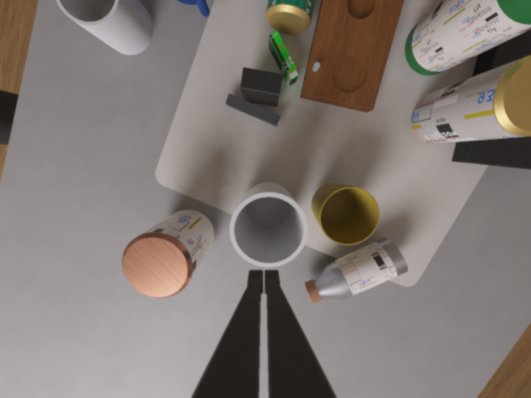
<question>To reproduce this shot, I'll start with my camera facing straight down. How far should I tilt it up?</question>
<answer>11 degrees</answer>
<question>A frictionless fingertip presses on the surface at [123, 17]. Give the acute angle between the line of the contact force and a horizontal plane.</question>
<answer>0 degrees</answer>
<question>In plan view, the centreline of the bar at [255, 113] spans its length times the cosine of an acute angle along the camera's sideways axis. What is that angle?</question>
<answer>22 degrees</answer>
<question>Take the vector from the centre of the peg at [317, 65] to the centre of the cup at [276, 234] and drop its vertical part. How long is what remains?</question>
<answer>7 inches</answer>
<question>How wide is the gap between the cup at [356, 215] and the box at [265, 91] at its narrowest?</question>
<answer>5 inches</answer>
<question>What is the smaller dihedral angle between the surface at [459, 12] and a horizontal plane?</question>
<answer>90 degrees</answer>
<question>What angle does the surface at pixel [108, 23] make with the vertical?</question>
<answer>1 degree</answer>
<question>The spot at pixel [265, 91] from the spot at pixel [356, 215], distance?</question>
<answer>8 inches</answer>
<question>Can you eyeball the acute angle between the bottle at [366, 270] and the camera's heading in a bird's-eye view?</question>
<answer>62 degrees</answer>
